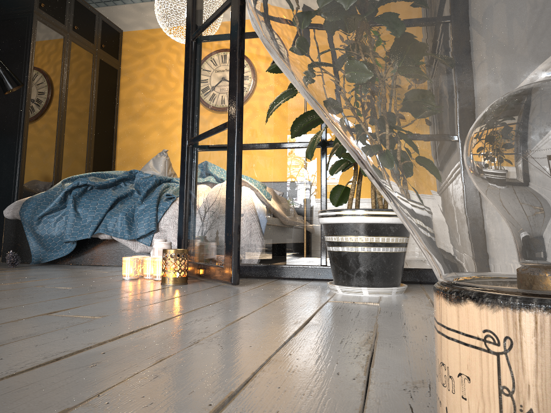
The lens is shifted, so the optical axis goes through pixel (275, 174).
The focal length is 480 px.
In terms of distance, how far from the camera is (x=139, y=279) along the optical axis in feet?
6.92

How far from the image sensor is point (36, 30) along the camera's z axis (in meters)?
4.30

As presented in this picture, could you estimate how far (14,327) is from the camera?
1.00 m

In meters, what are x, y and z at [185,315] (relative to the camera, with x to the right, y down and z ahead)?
(-0.22, 0.35, 1.18)

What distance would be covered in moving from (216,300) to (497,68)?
53.1 inches

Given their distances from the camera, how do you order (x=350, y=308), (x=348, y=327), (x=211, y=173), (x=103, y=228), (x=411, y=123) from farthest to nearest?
1. (x=103, y=228)
2. (x=211, y=173)
3. (x=350, y=308)
4. (x=348, y=327)
5. (x=411, y=123)

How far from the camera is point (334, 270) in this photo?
5.66 feet

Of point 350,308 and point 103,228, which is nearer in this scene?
point 350,308

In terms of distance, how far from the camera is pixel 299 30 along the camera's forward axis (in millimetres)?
282

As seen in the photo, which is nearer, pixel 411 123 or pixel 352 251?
pixel 411 123

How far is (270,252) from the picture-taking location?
2256mm

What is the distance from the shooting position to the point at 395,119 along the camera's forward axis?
26 cm

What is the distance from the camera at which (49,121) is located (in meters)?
4.44

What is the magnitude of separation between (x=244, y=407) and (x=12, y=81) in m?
3.44

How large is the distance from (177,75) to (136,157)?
106 centimetres

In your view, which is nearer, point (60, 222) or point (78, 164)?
point (60, 222)

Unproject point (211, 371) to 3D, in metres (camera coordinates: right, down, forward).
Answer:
(-0.09, 0.29, 0.69)

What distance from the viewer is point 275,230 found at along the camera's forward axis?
2.26 meters

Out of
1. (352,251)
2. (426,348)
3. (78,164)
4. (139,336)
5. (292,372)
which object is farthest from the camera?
(78,164)

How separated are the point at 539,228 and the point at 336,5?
153 mm

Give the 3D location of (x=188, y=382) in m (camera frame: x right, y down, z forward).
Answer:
(-0.12, 0.28, 0.64)

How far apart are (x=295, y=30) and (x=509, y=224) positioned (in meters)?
0.16

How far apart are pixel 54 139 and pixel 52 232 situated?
181cm
